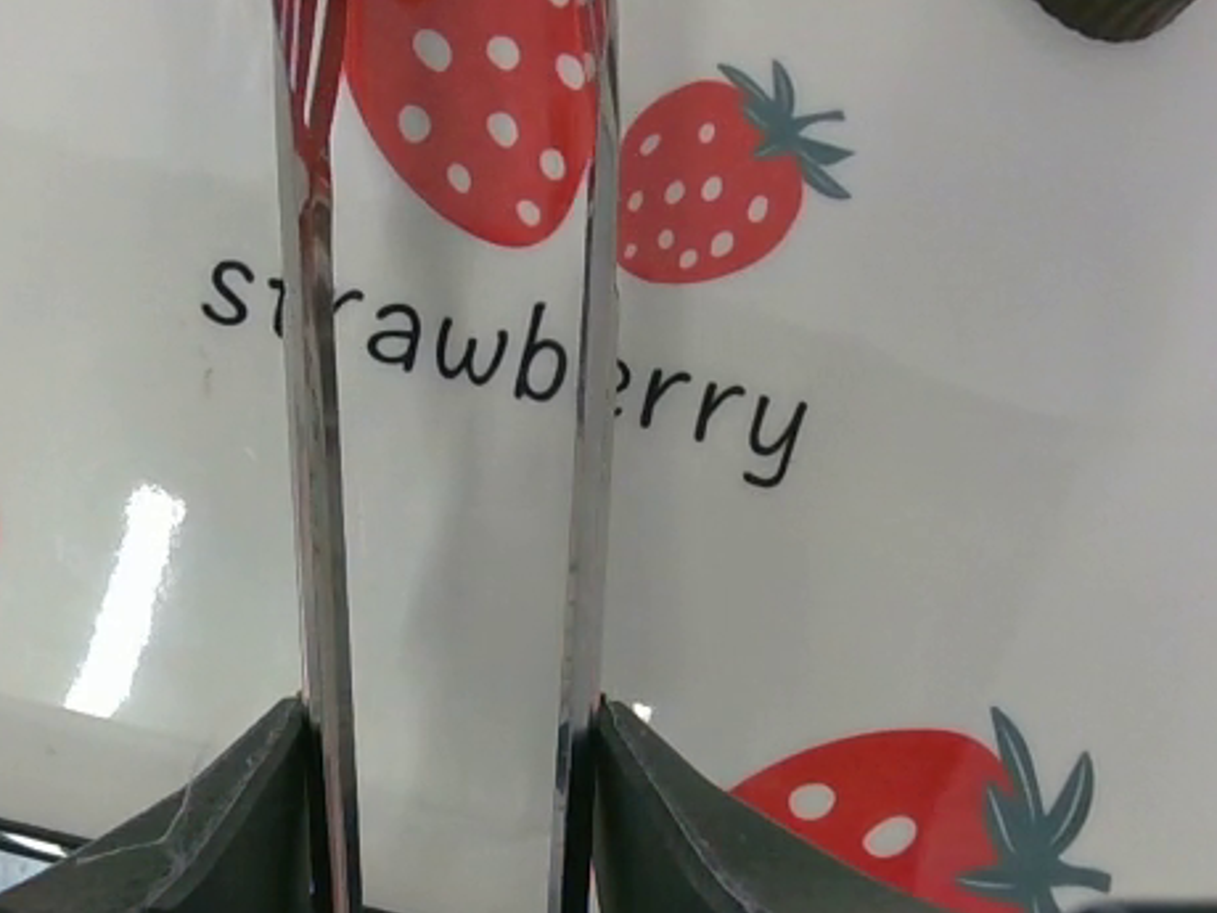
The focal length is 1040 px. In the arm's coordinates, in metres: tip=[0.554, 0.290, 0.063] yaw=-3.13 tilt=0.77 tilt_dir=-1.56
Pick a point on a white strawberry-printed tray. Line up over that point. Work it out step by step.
White strawberry-printed tray: at (964, 525)
Going straight down, the gripper lands at: (453, 675)
Gap right in the picture ~ 0.092 m
Gap up in the picture ~ 0.026 m
Picture right, in the arm's axes = (cos(yaw), sin(yaw)) = (cos(-3.13), sin(-3.13)) = (-1.000, -0.012)
Picture up, in the arm's axes = (-sin(yaw), cos(yaw)) = (0.012, -1.000)
Move = gap right * picture right + gap up * picture up = 0.092 * (-1.000, -0.012) + 0.026 * (0.012, -1.000) = (-0.092, -0.027) m
Goal = tip + move = (0.554, 0.290) + (-0.092, -0.027) = (0.462, 0.263) m
Length of the move = sqrt((-0.092)**2 + (-0.027)**2) = 0.096 m
Lined up before moving (within 0.02 m)? 0.096 >= 0.02, so no
